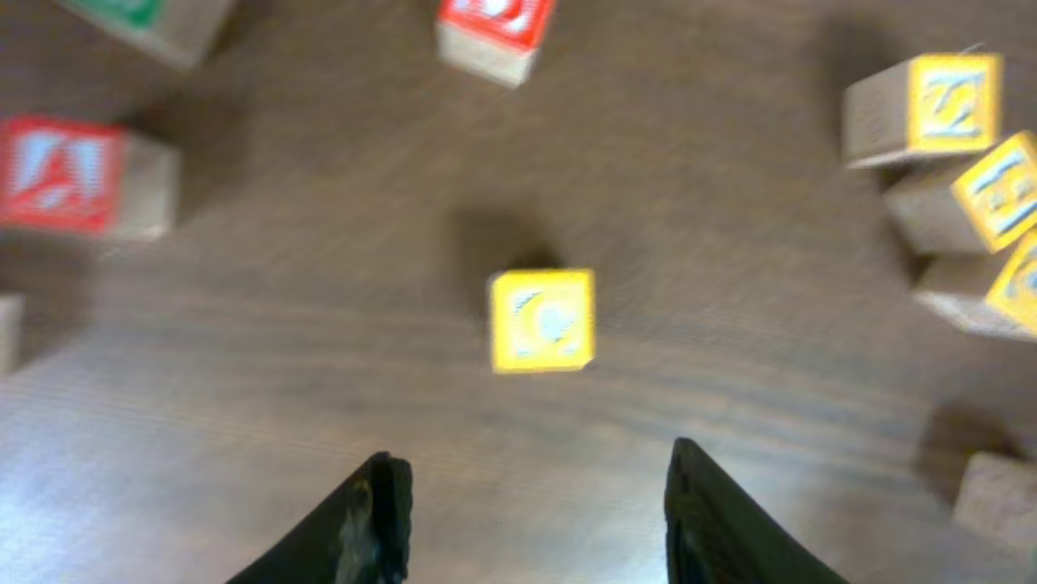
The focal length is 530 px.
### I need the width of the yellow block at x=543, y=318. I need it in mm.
33 mm

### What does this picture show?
Several small blocks with colored faces are scattered on a brown wood-like surface, with two dark gripper fingers at the bottom edge.

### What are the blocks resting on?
A brown, wood-like surface

